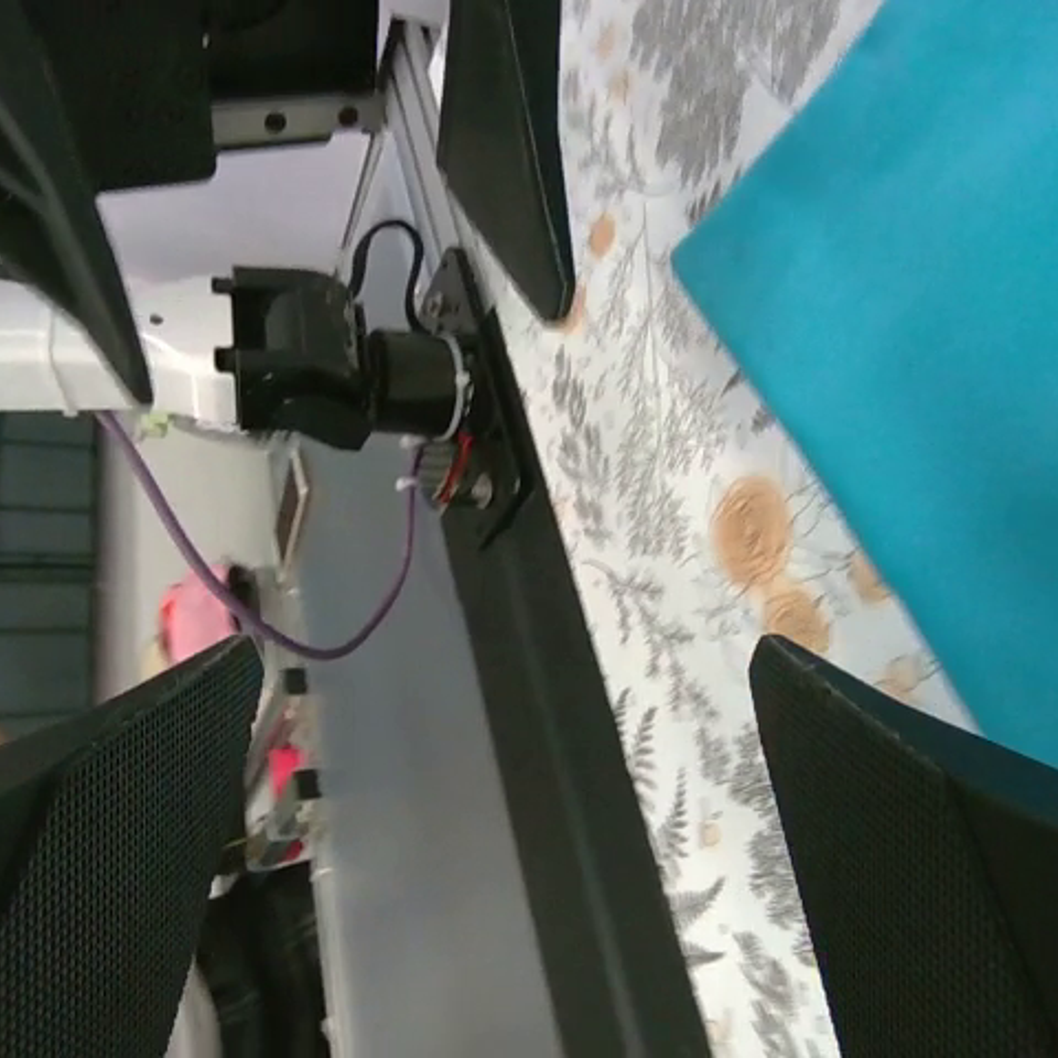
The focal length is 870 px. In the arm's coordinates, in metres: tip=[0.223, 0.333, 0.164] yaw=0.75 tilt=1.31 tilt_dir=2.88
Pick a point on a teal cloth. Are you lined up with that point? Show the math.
Teal cloth: at (955, 276)
Going straight down, the gripper lands at: (1015, 640)
Error right in the picture ≈ -0.010 m
Error up in the picture ≈ 0.095 m
Picture right, in the arm's axes = (cos(yaw), sin(yaw)) = (cos(0.75), sin(0.75)) = (0.732, 0.682)
Picture up, in the arm's axes = (-sin(yaw), cos(yaw)) = (-0.682, 0.732)
Move = error right × picture right + error up × picture up = -0.010 × (0.732, 0.682) + 0.095 × (-0.682, 0.732) = (-0.072, 0.063) m
Goal = tip + move = (0.223, 0.333) + (-0.072, 0.063) = (0.151, 0.396) m
Length of the move = √((-0.072)² + 0.063²) = 0.096 m
Lined up (within 0.02 m)? 0.096 ≥ 0.02, so no
